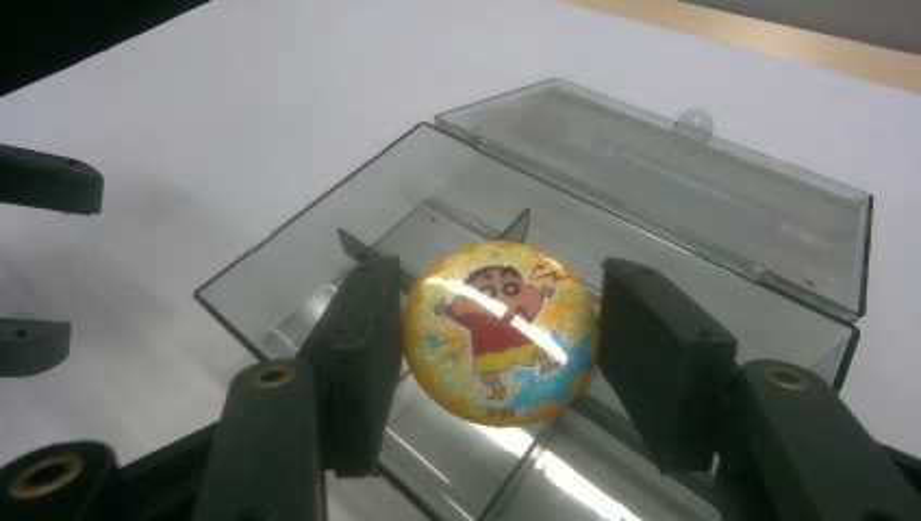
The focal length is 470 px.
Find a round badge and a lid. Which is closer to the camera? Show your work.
Round badge: pixel (500, 318), depth ≈ 8.8 cm
Lid: pixel (772, 222), depth ≈ 23.3 cm
Depths: 8.8 < 23.3
Closer to the camera: round badge
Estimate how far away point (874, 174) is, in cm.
25.0
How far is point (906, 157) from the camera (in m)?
0.256
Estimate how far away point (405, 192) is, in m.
0.234
